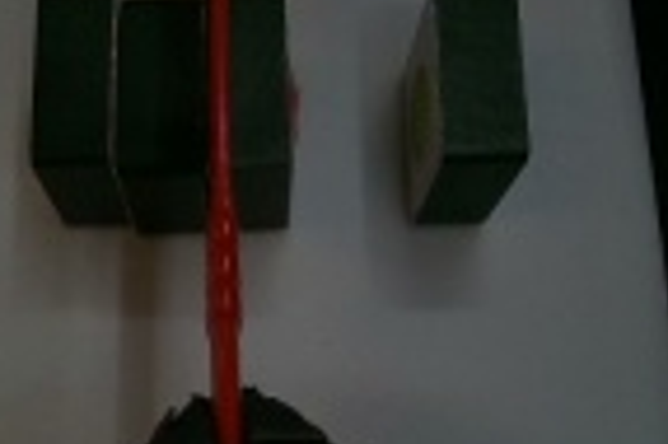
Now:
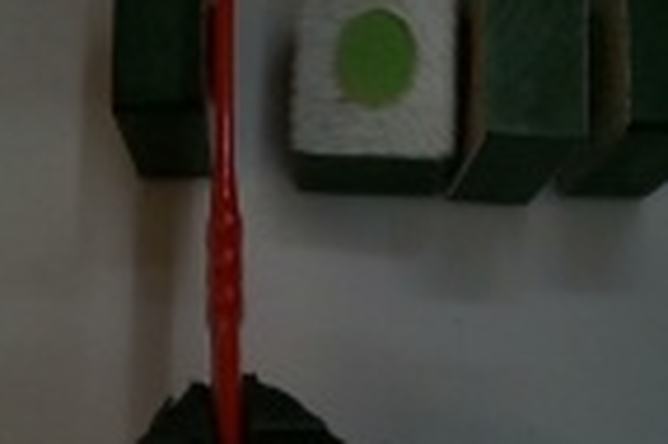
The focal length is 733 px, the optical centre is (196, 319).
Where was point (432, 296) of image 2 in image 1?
[316, 319]
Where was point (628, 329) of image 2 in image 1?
[486, 337]
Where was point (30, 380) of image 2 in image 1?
out of view
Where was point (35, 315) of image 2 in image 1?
out of view
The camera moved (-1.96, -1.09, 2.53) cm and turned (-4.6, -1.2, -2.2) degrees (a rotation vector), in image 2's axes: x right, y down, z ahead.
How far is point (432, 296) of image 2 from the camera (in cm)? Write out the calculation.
In image 1: (316, 319)
Lens distortion: small
Without the rotation = (316, 319) rotated by (4.6, 1.2, 2.2) degrees = (333, 265)
Shift in x = 333 - 432 = -99 px
Pixels from centre = 333 - 196 = 137 px
Depth = (focal length · move right - pixels from centre · move ahead) / shift = (733 · (-1.96) - 137 · 2.53) / (-99) = (-1436.68 - 346.61) / (-99) = -1783.29 / (-99) = 18.0 cm
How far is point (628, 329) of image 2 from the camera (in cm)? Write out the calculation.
In image 1: (486, 337)
Lens distortion: small
Without the rotation = (486, 337) rotated by (4.6, 1.2, 2.2) degrees = (504, 290)
Shift in x = 504 - 628 = -124 px
Pixels from centre = 504 - 196 = 308 px
Depth = (focal length · move right - pixels from centre · move ahead) / shift = (733 · (-1.96) - 308 · 2.53) / (-124) = (-1436.68 - 779.24) / (-124) = -2215.92 / (-124) = 17.9 cm
